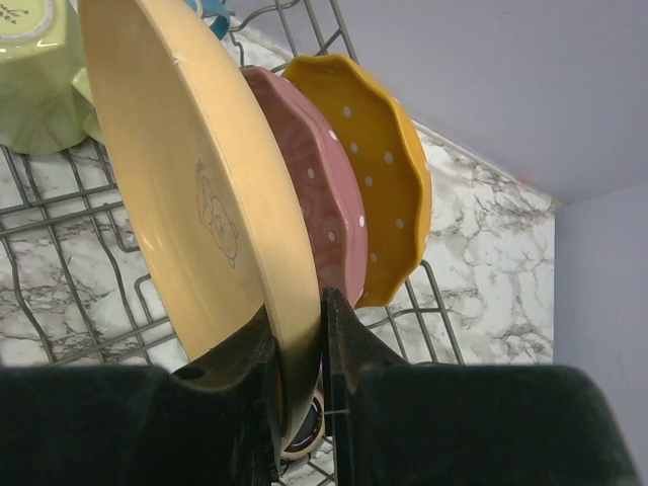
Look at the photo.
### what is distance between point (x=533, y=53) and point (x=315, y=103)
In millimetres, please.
253 millimetres

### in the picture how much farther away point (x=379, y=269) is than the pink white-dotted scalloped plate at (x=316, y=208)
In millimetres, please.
48 millimetres

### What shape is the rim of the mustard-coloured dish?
Its rim is wavy, with scalloped curves all the way around.

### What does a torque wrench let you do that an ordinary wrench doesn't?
It lets you tighten a bolt or nut to a specific, chosen torque.

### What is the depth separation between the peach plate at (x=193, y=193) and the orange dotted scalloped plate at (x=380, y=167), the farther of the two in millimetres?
75 millimetres

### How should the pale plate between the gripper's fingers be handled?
Hold it firmly but gently by the rim and lift it straight up so it doesn't knock against its neighbours.

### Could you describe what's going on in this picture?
A dark gripper is closed around the edge of a cream-coloured plate standing in a wire dish rack. Pink and yellow-orange dishes with white dots stand beside it, and a green mug sits upside down to the left. The rack rests on a white and grey marbled surface next to a plain wall.

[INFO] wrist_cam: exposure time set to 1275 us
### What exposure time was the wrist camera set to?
1275 us

